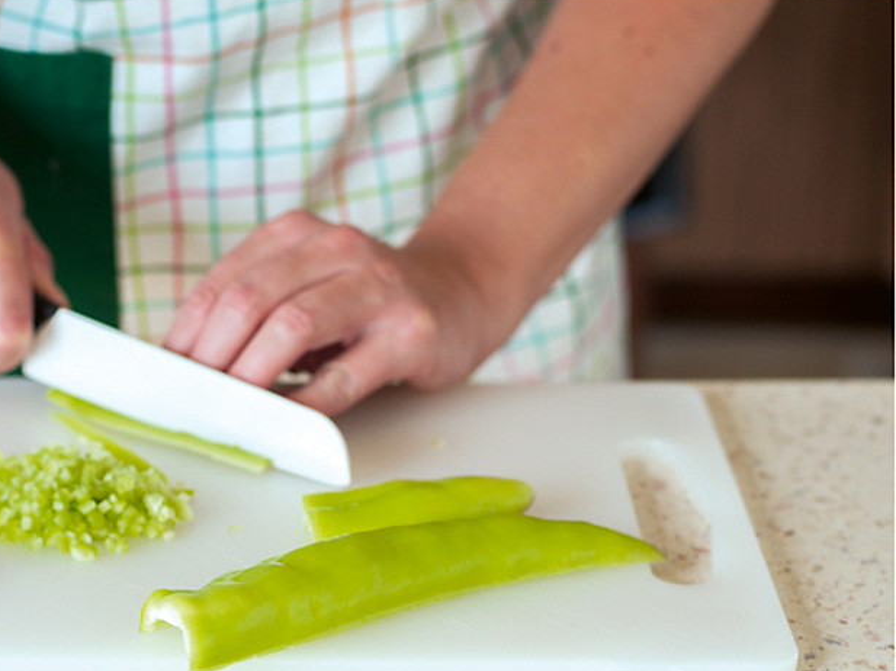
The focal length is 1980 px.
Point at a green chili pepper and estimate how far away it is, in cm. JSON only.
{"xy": [376, 580], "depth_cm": 69.8}
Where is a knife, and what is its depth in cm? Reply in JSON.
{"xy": [180, 394], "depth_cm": 80.3}
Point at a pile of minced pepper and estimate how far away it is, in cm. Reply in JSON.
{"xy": [66, 500], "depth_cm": 73.1}
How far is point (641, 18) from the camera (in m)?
0.892
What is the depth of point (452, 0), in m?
0.907
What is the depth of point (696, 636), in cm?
69.9
